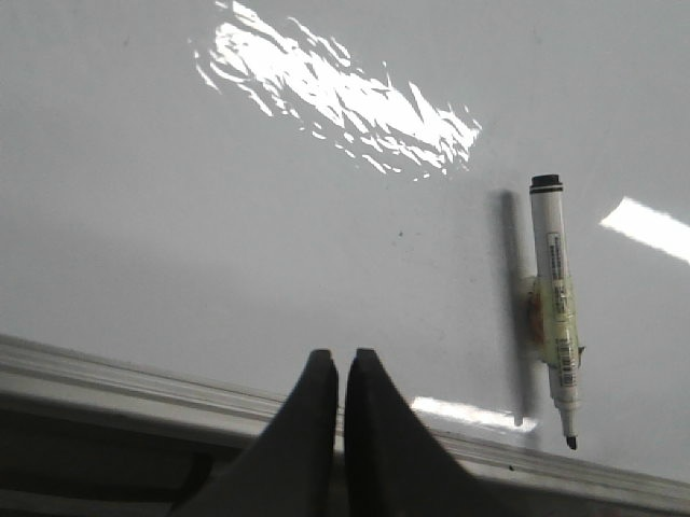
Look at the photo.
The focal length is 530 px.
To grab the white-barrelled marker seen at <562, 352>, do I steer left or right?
Right.
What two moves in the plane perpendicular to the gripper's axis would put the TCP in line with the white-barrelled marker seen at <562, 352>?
11.0 centimetres to the right, 7.6 centimetres down.
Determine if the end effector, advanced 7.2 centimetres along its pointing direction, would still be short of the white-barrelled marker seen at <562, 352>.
Yes.
